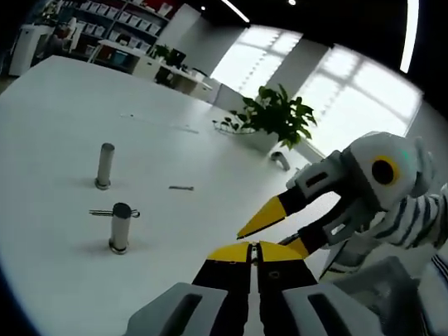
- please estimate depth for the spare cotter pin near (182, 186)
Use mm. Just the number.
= 330
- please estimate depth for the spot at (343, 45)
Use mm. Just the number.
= 1809
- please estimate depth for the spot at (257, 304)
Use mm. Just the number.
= 181
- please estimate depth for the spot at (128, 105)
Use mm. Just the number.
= 483
